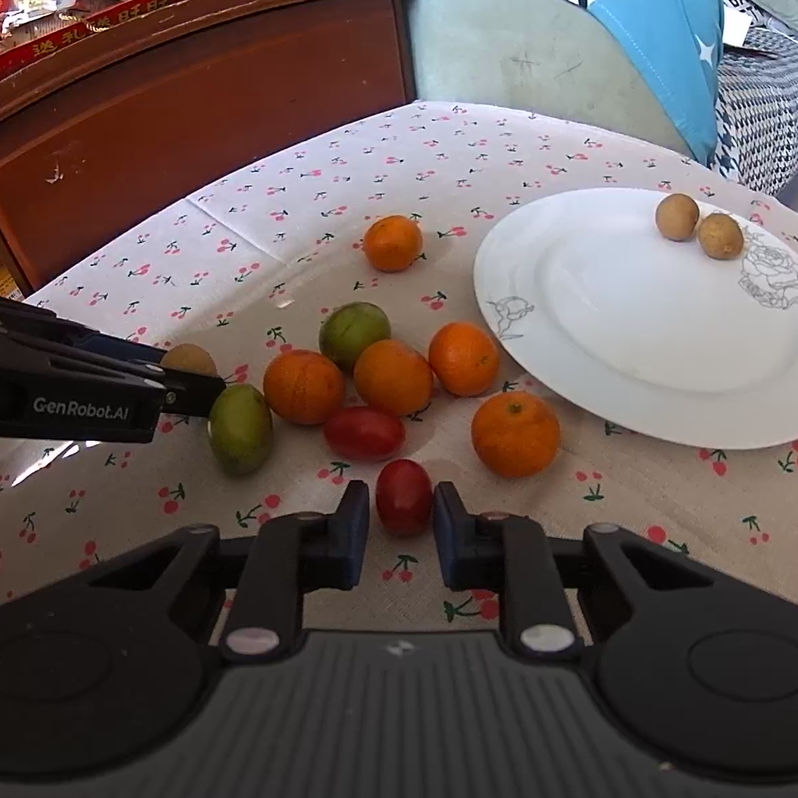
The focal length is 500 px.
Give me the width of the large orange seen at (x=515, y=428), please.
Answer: 3 cm
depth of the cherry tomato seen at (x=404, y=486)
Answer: 16 cm
